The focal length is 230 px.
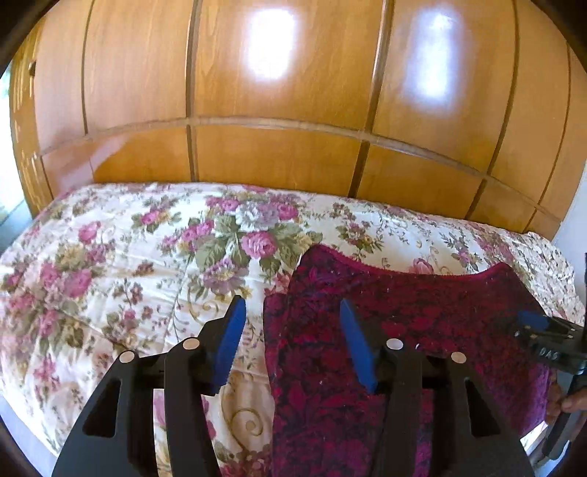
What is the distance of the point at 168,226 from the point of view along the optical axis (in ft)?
1.076

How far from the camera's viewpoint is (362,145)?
43.3cm

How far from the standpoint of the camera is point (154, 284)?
247 millimetres

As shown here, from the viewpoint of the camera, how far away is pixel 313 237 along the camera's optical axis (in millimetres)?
342

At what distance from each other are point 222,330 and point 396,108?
49.3 cm

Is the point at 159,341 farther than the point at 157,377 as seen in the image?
Yes

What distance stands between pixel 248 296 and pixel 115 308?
0.580ft

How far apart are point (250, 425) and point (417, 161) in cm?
56.1

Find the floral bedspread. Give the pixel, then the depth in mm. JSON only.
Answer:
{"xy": [109, 275], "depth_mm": 241}

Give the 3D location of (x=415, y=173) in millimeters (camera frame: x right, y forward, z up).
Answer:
(290, 459, 172)

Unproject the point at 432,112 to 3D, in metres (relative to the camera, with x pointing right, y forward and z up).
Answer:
(0.304, 0.359, 0.291)

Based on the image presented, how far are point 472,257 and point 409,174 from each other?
238mm

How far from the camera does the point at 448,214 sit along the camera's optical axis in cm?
52.1

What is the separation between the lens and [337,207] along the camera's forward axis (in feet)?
1.387

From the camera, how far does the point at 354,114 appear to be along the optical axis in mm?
391

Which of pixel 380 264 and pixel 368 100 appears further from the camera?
pixel 368 100

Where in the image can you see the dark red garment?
[422,330]

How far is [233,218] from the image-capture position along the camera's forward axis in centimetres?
35.2

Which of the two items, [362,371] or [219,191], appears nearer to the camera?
[362,371]
